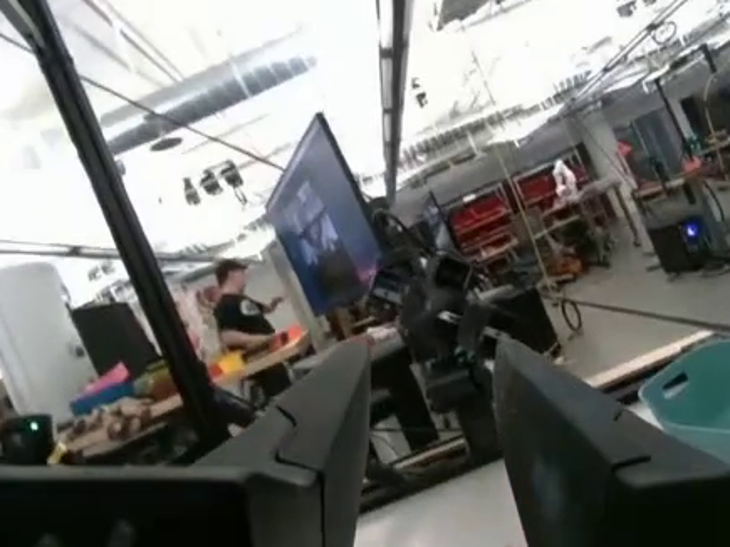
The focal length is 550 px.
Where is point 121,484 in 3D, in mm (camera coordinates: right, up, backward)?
(-16, -14, -36)

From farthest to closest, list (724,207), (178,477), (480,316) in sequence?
(724,207) → (480,316) → (178,477)

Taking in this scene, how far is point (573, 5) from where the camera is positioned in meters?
4.213

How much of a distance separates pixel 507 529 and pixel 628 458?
567mm

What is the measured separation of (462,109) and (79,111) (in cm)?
405.6

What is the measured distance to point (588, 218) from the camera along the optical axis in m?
4.617

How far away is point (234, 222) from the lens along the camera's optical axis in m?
4.360

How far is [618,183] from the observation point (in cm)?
460.7

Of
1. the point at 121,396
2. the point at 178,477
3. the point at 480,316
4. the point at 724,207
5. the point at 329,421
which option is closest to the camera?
the point at 178,477

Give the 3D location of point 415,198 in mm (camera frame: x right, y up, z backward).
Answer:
(413, 610, -4461)

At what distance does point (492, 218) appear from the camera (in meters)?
4.527

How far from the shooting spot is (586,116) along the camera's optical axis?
462.0cm

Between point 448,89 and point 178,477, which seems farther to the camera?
point 448,89

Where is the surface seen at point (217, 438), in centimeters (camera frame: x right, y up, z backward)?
(-20.5, -23.0, -76.0)

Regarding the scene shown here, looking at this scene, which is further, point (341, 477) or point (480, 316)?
point (480, 316)

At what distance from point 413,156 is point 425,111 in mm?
378

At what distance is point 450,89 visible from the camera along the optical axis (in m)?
4.417

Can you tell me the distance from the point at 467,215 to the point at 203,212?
6.969 feet

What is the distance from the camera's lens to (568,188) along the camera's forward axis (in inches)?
181.06

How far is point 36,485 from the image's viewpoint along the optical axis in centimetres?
3.6

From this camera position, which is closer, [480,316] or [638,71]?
[480,316]

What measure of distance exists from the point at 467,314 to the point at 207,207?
156.72 inches

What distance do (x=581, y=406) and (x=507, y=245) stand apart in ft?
15.085
